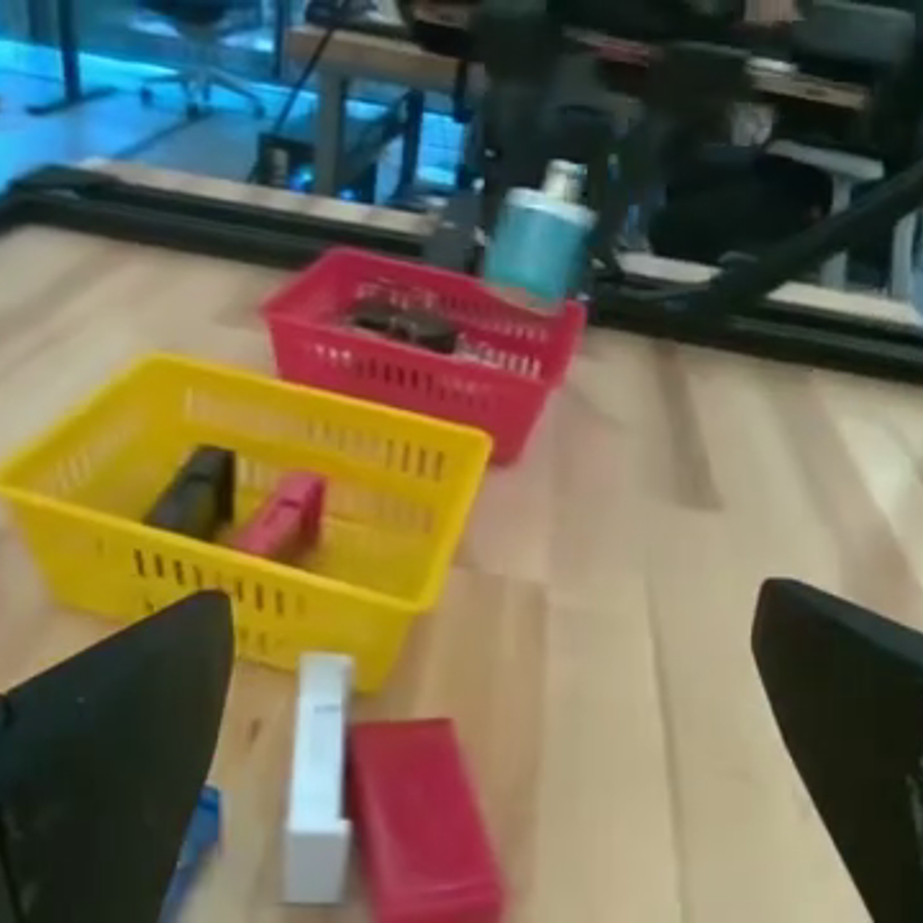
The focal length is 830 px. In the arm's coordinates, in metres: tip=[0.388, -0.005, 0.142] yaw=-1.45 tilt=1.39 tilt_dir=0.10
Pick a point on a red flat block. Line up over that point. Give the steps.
Red flat block: pixel (421, 814)
Where the gripper would land: below the image
Error right in the image ≈ 0.005 m
Error up in the image ≈ 0.069 m
Image right, in the arm's axes = (cos(yaw), sin(yaw)) = (cos(-1.45), sin(-1.45)) = (0.121, -0.993)
Image up, in the arm's axes = (-sin(yaw), cos(yaw)) = (0.993, 0.121)
Move = error right · image right + error up · image up = 0.005 · (0.121, -0.993) + 0.069 · (0.993, 0.121) = (0.069, 0.003) m
New position = tip + move = (0.388, -0.005) + (0.069, 0.003) = (0.457, -0.002) m
Length of the move = √(0.069² + 0.003²) = 0.069 m
Lined up to begin with (within 0.02 m)? 0.069 ≥ 0.02, so no
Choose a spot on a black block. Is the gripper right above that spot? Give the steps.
Black block: pixel (191, 493)
Where the gripper would land: below the image
Error right in the image ≈ -0.088 m
Error up in the image ≈ 0.182 m
Image right, in the arm's axes = (cos(yaw), sin(yaw)) = (cos(-1.45), sin(-1.45)) = (0.121, -0.993)
Image up, in the arm's axes = (-sin(yaw), cos(yaw)) = (0.993, 0.121)
Move = error right · image right + error up · image up = -0.088 · (0.121, -0.993) + 0.182 · (0.993, 0.121) = (0.170, 0.109) m
New position = tip + move = (0.388, -0.005) + (0.170, 0.109) = (0.558, 0.104) m
Length of the move = √(0.170² + 0.109²) = 0.202 m
Lined up (within 0.02 m)? 0.202 ≥ 0.02, so no
